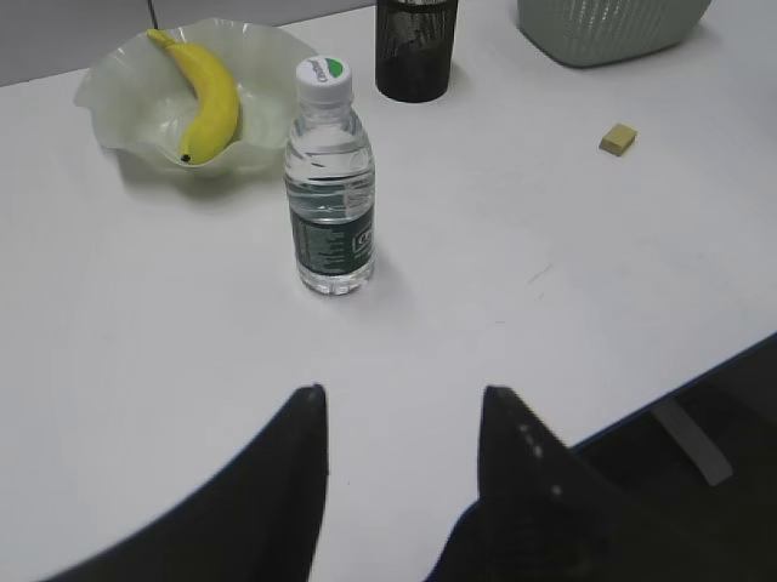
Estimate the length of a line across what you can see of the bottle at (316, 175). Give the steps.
Actual size ≈ 5.5 cm
Edges: (285, 175), (374, 175)
Apparent size = 374 - 285 = 89 px
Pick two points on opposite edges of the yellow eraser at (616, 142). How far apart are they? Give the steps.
Actual size ≈ 3.3 cm
Edges: (608, 151), (631, 127)
Apparent size = sqrt((631 - 608)^2 + (151 - 127)^2) = 33 px
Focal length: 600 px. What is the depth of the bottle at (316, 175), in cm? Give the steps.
Depth = focal length * actual size / apparent size = 600 * 5.5 / 89 = 37.1 cm
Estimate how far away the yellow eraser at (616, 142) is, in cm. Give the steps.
Depth = focal length * actual size / apparent size = 600 * 3.3 / 33 = 60.0 cm
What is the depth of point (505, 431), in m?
0.098
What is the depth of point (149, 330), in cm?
41.9
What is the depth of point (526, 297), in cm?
44.8
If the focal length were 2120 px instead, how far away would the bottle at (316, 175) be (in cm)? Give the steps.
Depth = focal length * actual size / apparent size = 2120 * 5.5 / 89 = 131.0 cm
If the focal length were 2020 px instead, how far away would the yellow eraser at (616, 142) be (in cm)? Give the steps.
Depth = focal length * actual size / apparent size = 2020 * 3.3 / 33 = 202.0 cm
